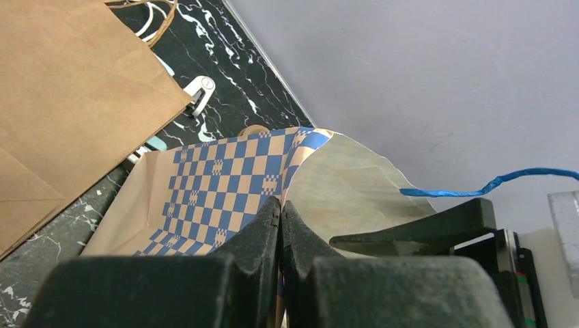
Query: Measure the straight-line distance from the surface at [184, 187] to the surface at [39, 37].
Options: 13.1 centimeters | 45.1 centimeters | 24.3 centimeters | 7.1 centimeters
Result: 24.3 centimeters
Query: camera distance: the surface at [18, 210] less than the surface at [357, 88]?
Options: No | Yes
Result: Yes
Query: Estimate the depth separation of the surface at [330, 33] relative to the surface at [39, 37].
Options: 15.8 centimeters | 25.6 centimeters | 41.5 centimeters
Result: 25.6 centimeters
